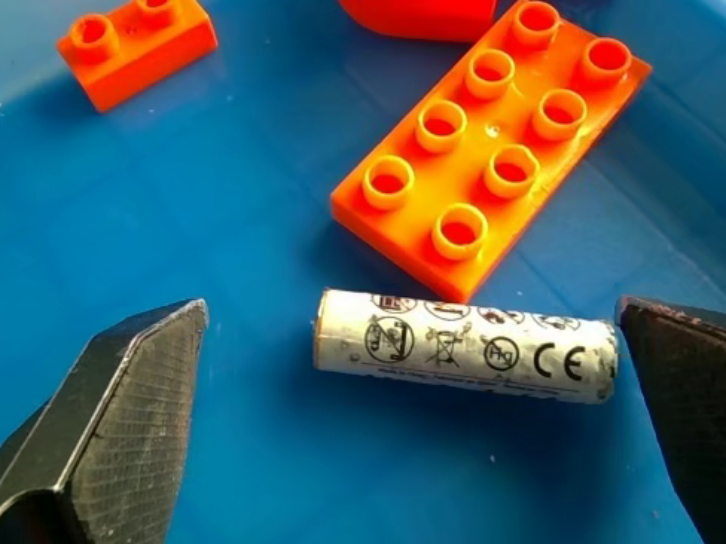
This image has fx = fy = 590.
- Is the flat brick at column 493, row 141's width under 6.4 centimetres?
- Yes.
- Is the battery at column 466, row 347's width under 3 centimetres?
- Yes.
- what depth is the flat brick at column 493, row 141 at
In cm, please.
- Approx. 11.4 centimetres.
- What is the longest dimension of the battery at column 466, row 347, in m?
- Approx. 0.048 metres.
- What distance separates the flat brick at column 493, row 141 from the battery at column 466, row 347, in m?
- Approx. 0.044 metres.
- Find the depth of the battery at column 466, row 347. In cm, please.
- Approx. 9.4 centimetres.
